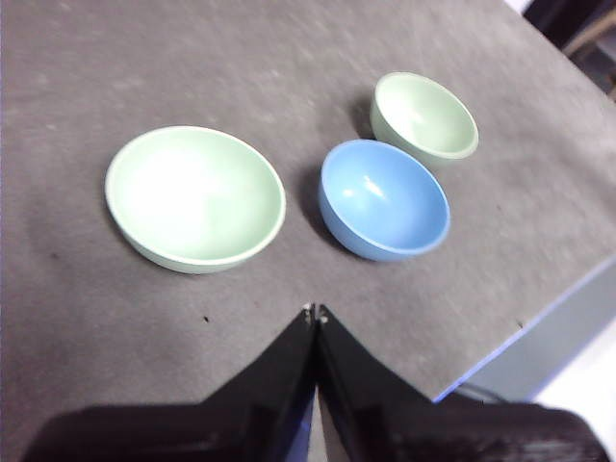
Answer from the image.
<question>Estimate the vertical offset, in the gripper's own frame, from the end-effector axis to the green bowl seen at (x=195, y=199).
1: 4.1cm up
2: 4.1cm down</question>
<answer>2</answer>
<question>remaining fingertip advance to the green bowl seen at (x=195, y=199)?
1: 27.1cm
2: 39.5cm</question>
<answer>1</answer>
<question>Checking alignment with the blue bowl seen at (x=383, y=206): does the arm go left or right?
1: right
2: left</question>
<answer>1</answer>
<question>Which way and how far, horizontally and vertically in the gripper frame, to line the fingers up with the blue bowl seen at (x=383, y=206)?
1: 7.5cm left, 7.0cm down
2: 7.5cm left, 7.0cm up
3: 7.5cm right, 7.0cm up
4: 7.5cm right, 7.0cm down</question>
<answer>4</answer>
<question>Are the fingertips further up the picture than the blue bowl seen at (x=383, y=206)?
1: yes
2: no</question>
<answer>2</answer>
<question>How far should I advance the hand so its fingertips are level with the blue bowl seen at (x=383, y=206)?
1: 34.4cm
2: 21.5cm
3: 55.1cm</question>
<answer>1</answer>
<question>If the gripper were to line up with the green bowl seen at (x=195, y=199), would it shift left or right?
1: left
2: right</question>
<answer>1</answer>
